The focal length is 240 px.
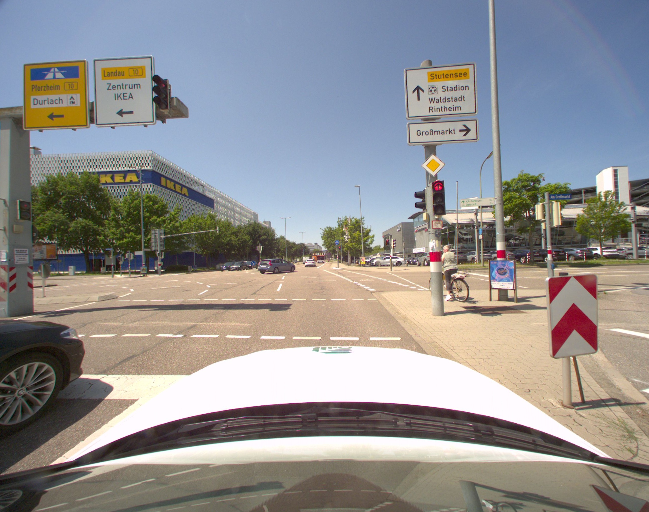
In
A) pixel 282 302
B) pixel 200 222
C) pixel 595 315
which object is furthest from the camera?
pixel 200 222

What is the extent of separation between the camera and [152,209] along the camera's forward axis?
46680mm

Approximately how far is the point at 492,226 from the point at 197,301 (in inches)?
1816

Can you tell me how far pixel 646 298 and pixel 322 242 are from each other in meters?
60.0

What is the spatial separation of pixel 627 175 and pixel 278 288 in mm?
115167

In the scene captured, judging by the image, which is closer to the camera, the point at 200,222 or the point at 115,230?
the point at 115,230

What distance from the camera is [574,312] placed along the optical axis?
5.88 metres

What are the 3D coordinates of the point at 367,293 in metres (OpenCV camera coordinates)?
(1.53, 1.52, 9.71)

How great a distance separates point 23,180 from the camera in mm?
7144

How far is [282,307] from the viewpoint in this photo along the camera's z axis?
733cm

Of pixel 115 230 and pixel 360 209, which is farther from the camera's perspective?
pixel 115 230

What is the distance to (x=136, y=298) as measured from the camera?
31.8 ft

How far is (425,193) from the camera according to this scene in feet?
20.6

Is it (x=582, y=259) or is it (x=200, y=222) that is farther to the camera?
(x=200, y=222)

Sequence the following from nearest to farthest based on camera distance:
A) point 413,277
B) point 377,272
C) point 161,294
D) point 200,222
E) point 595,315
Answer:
point 595,315
point 161,294
point 413,277
point 377,272
point 200,222

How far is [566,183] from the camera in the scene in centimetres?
1845

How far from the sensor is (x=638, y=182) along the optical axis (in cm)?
7920

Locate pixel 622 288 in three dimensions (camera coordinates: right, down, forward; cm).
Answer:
(1066, 123, 882)

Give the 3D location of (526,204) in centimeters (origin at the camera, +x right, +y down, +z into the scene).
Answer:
(1537, -382, 1890)

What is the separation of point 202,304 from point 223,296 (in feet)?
4.75

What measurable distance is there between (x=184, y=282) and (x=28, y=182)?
10.6 m

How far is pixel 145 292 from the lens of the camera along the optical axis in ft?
38.0

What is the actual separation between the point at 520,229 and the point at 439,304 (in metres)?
20.8
